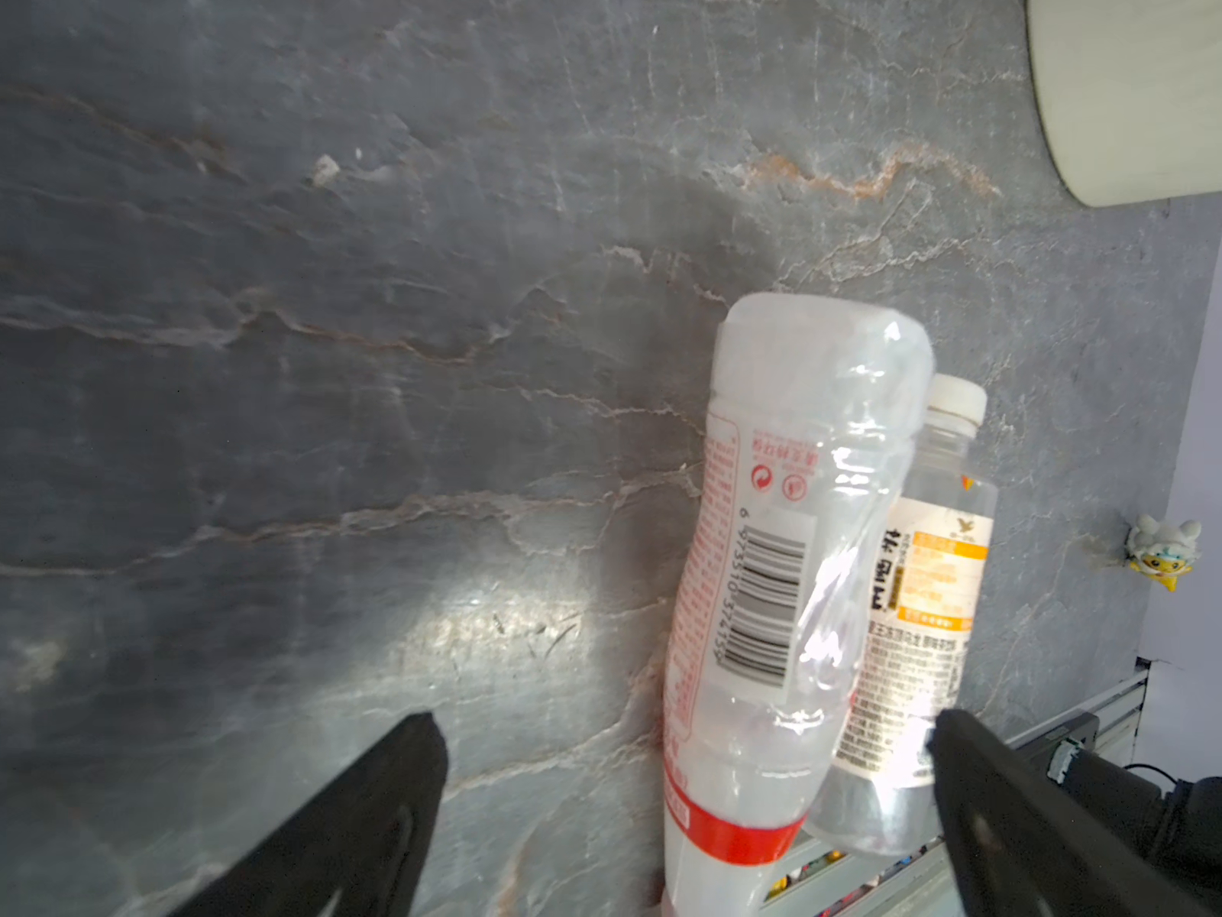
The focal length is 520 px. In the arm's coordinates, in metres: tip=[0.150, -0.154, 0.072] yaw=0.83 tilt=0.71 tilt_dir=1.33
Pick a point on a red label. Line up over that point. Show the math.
Red label: at (728, 834)
Going straight down, the gripper lands at: (533, 619)
Offset right in the image ≈ 0.039 m
Offset up in the image ≈ -0.057 m
Image right, in the arm's axes = (cos(yaw), sin(yaw)) = (cos(0.83), sin(0.83)) = (0.675, 0.738)
Image up, in the arm's axes = (-sin(yaw), cos(yaw)) = (-0.738, 0.675)
Move = offset right × image right + offset up × image up = 0.039 × (0.675, 0.738) + (-0.057) × (-0.738, 0.675) = (0.068, -0.010) m
Goal = tip + move = (0.150, -0.154) + (0.068, -0.010) = (0.218, -0.164) m
Length of the move = √(0.068² + (-0.010)²) = 0.069 m
Lined up before the move (within 0.02 m)? 0.069 ≥ 0.02, so no
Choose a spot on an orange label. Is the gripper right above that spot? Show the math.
Orange label: at (926, 587)
Going straight down, the gripper lands at: (533, 619)
Offset right in the image ≈ 0.107 m
Offset up in the image ≈ 0.000 m
Image right, in the arm's axes = (cos(yaw), sin(yaw)) = (cos(0.83), sin(0.83)) = (0.675, 0.738)
Image up, in the arm's axes = (-sin(yaw), cos(yaw)) = (-0.738, 0.675)
Move = offset right × image right + offset up × image up = 0.107 × (0.675, 0.738) + 0.000 × (-0.738, 0.675) = (0.072, 0.079) m
Goal = tip + move = (0.150, -0.154) + (0.072, 0.079) = (0.222, -0.075) m
Length of the move = √(0.072² + 0.079²) = 0.107 m
Lined up (within 0.02 m)? 0.107 ≥ 0.02, so no
